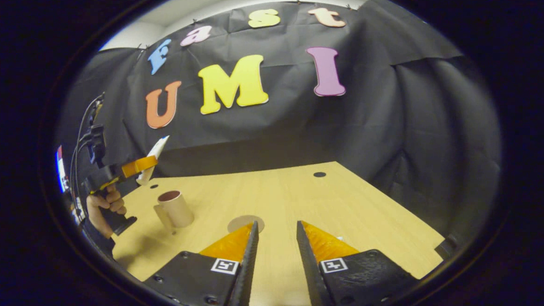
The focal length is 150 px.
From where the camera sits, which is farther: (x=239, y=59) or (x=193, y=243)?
(x=239, y=59)

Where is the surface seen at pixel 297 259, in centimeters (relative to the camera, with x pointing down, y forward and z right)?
(23.7, 22.2, 4.8)

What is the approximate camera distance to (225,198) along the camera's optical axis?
522mm

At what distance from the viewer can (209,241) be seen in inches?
11.28

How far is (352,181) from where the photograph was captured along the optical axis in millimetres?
532

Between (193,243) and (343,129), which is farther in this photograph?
(343,129)

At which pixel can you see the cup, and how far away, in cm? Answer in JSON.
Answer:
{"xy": [176, 208], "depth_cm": 32.2}

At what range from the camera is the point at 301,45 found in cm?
63.5

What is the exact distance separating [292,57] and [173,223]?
963mm

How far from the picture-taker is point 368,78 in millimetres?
656

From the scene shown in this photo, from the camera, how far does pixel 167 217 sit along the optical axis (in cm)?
30.3

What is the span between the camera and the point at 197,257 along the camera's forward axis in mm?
65

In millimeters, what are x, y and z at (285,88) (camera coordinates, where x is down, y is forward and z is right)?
(-371, 696, 66)

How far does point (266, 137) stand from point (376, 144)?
636 mm

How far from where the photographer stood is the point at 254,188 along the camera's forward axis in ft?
1.92

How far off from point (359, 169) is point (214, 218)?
2.585ft

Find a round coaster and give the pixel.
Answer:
[242,222]

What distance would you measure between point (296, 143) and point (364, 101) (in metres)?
0.49
